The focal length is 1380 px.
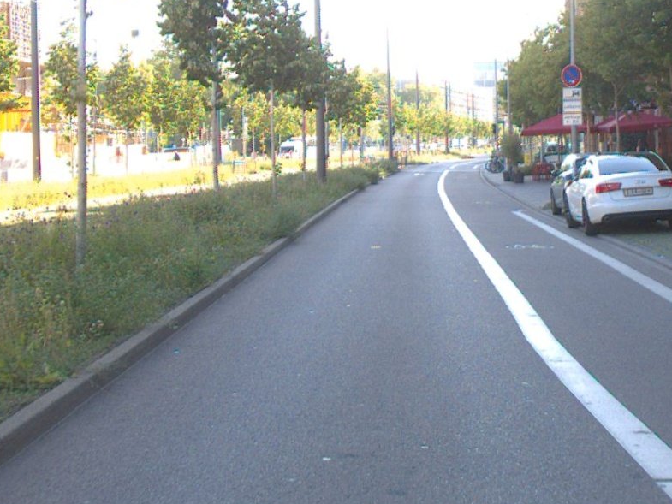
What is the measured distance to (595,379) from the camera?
9.05 meters

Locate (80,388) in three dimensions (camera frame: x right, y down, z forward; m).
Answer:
(-1.52, 0.77, 8.42)

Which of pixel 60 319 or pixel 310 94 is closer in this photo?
pixel 60 319

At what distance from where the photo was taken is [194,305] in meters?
12.7

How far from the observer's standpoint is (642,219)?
26237 millimetres

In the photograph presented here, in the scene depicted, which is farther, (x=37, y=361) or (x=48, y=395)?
(x=37, y=361)

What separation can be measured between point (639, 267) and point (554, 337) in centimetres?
612

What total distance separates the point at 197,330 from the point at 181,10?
13.3 meters

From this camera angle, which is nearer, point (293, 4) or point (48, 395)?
point (48, 395)

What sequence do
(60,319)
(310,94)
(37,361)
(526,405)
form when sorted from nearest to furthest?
1. (526,405)
2. (37,361)
3. (60,319)
4. (310,94)

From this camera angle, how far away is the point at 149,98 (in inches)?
2540

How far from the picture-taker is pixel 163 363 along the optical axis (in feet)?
31.6

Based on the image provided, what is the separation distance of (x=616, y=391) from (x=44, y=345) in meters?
3.71

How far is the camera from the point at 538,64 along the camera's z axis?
6319cm

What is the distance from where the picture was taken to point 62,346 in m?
9.24

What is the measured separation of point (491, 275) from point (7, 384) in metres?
8.68

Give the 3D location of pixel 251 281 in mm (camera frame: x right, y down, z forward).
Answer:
(-927, 303, 15409)

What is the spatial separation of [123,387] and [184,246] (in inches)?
261

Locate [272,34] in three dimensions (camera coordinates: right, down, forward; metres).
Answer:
(-1.55, -5.03, 33.44)

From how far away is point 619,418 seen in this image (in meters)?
7.72

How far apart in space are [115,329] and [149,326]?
265 mm

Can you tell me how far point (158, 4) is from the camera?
2494 cm

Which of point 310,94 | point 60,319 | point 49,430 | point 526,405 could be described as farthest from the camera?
point 310,94
